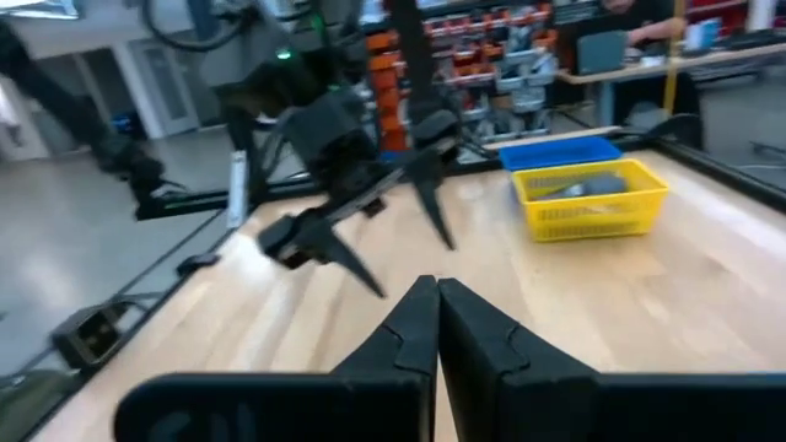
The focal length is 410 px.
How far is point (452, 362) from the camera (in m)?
0.085
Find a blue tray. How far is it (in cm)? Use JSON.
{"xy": [587, 149], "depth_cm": 57.8}
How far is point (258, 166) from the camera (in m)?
0.726
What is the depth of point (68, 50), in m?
3.637
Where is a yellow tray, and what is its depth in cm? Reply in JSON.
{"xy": [620, 214], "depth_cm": 42.1}
